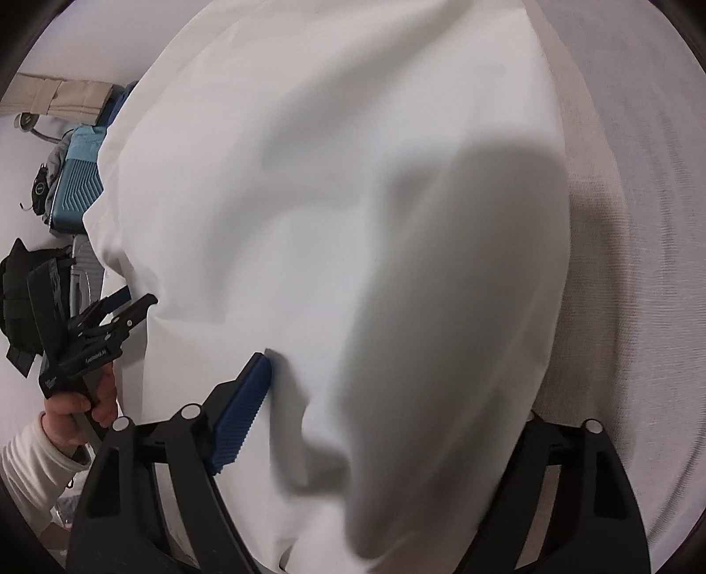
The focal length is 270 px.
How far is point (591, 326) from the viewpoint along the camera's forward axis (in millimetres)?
72

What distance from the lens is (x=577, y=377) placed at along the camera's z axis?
0.073 metres

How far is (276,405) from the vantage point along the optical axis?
0.362ft

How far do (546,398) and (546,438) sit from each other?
0.023 m

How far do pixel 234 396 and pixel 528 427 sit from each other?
101 millimetres

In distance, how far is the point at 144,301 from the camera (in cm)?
19.7

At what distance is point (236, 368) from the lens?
0.415 ft

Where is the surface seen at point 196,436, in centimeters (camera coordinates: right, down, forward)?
(-5.2, 4.7, 6.6)

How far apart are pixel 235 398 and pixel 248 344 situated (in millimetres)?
45

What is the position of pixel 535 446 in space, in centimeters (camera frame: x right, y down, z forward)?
(5.3, 4.7, 5.9)

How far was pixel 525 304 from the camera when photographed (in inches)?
2.65

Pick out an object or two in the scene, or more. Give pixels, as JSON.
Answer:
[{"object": "teal case", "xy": [76, 189]}]

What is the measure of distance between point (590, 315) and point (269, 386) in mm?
135

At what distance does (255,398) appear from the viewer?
0.097 meters

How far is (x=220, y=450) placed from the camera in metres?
0.066
